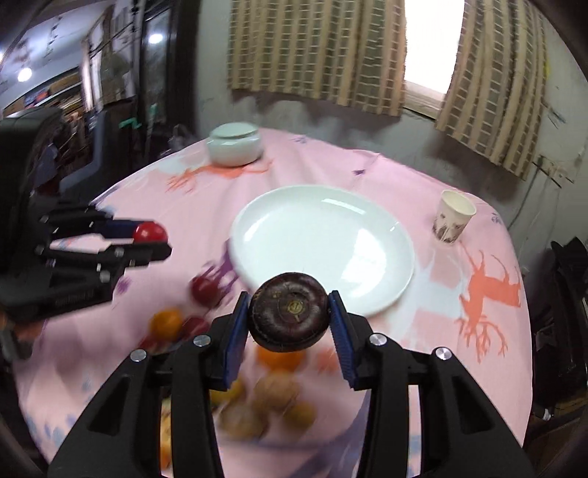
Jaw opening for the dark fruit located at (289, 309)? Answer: 3.8 cm.
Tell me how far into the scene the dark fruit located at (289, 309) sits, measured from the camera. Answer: 10.3 cm.
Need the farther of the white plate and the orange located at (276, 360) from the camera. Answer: The white plate.
